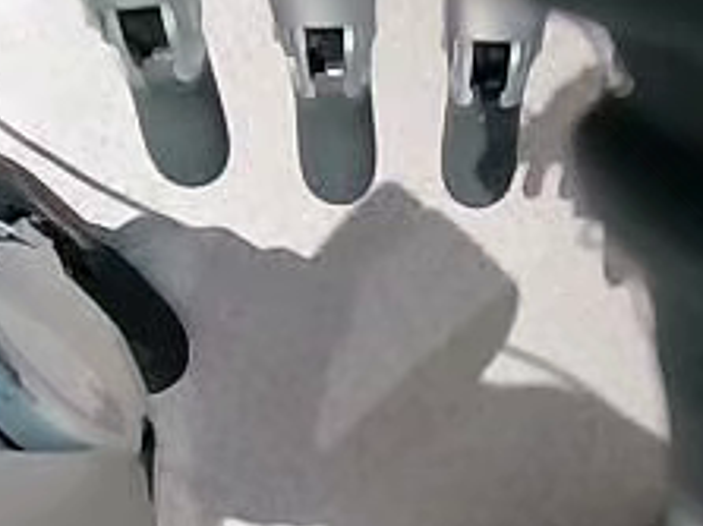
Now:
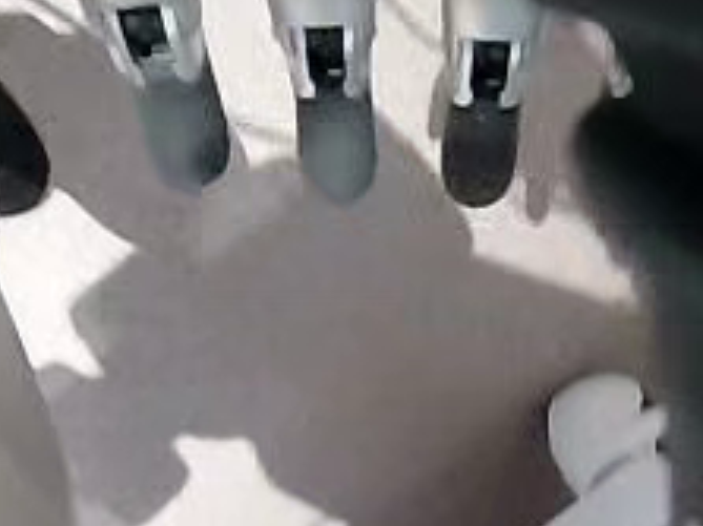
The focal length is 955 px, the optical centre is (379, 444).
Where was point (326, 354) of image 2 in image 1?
[451, 490]
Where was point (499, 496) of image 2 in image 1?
out of view
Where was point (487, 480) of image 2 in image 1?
out of view
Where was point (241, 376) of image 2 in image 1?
[371, 519]
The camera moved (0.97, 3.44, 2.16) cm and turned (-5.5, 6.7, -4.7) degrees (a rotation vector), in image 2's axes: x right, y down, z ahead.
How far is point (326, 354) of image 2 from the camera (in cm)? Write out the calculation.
In image 1: (451, 490)
Lens distortion: small
Corrected for the turn = (451, 490) rotated by (5.5, -6.7, 4.7) degrees = (339, 399)
Parallax in y = 399 - 354 = 45 px
Pixels from centre = 399 - 444 = -45 px
Depth = (focal length · move down - pixels from centre · move ahead) / parallax = (955 · 3.44 - (-45) · 2.16) / 45 = (3285.2 - (-97.2)) / 45 = 3382.4 / 45 = 75.2 cm
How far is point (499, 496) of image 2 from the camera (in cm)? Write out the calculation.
In image 1: out of view, so can't triangulate
Depth ≈ 83.0 cm
